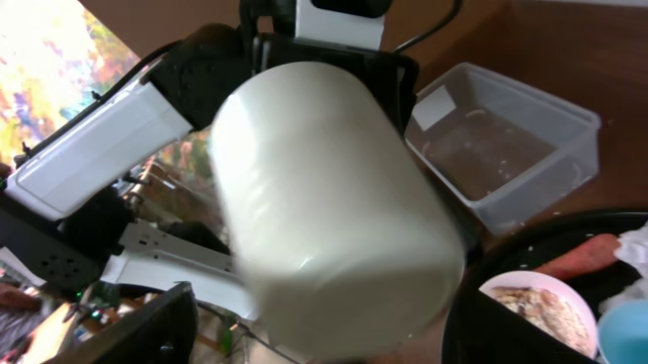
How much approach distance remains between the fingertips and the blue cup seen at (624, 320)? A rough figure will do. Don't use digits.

One hundred thirty-one millimetres

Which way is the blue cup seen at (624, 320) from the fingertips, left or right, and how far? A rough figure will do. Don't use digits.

Right by two hundred fifty-four millimetres

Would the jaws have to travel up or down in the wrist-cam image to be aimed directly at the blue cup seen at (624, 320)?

Down

